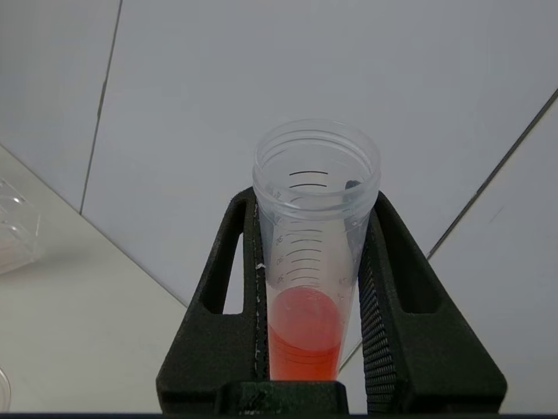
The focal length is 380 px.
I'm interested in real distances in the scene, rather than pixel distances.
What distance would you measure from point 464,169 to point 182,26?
0.295 m

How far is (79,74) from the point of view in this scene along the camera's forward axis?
461 millimetres

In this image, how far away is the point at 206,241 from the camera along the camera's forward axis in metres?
0.431

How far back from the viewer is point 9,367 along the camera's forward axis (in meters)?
0.330

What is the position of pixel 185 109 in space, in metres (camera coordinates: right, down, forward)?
(-0.098, -0.105, 0.399)

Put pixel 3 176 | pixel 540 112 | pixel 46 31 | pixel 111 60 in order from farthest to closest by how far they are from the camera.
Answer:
1. pixel 3 176
2. pixel 46 31
3. pixel 111 60
4. pixel 540 112

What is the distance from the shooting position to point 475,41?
26.7 cm

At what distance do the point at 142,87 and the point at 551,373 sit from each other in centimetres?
46.9

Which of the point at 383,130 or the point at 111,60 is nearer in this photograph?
the point at 383,130

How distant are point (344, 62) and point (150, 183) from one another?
26.5 cm

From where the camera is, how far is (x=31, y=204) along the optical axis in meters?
0.509

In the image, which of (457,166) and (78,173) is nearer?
(457,166)

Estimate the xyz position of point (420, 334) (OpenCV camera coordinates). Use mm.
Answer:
(29, 25, 76)

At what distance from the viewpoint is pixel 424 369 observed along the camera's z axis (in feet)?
0.227

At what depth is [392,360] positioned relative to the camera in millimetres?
74

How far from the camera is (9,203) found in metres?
0.493

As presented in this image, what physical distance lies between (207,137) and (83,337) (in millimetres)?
241
